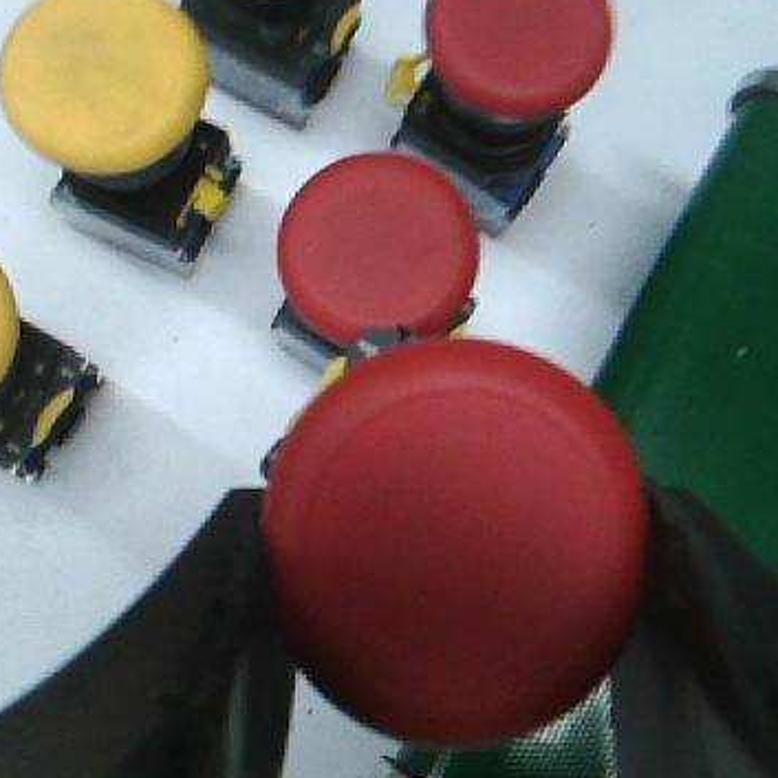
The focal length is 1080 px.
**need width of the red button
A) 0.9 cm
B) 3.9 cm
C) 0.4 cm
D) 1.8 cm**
B

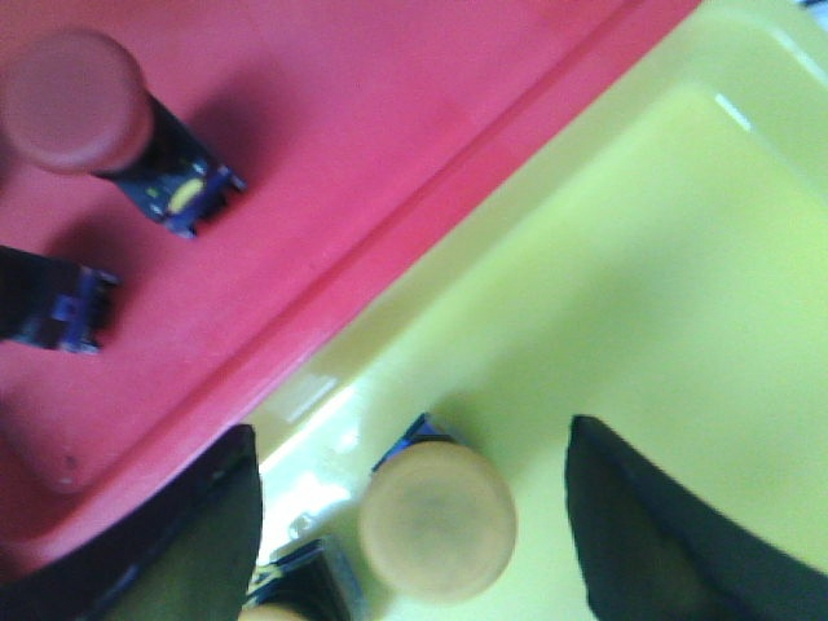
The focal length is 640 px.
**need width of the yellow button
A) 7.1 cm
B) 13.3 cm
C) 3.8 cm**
C

